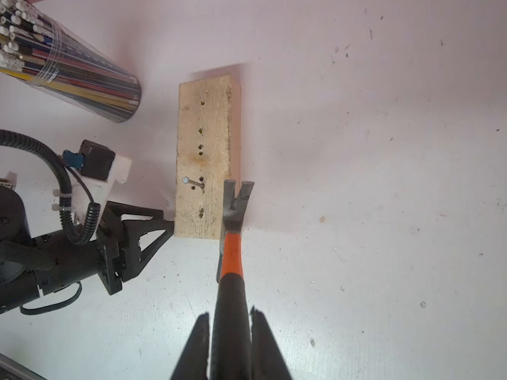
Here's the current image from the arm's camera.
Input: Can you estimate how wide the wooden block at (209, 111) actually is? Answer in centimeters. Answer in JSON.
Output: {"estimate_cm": 8.6}
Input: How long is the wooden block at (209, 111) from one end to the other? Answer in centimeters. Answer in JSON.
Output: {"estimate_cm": 20.0}
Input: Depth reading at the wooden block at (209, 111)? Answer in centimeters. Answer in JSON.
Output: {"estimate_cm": 34.0}
